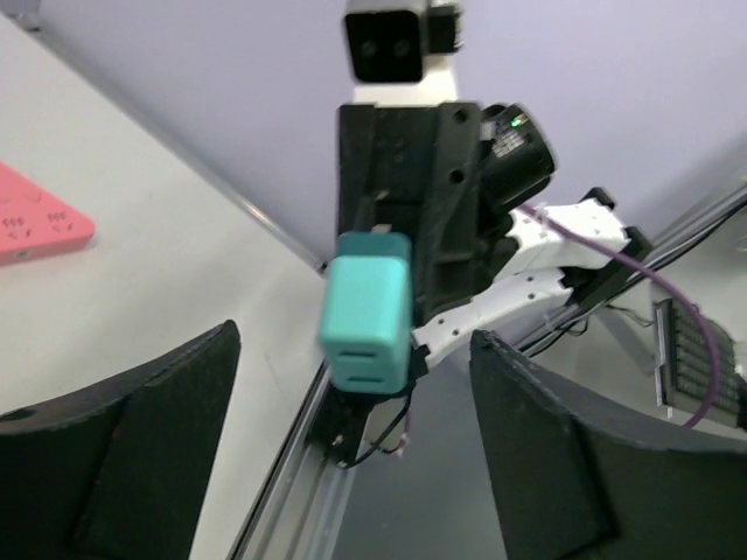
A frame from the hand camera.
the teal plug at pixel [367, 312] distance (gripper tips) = 1 cm.
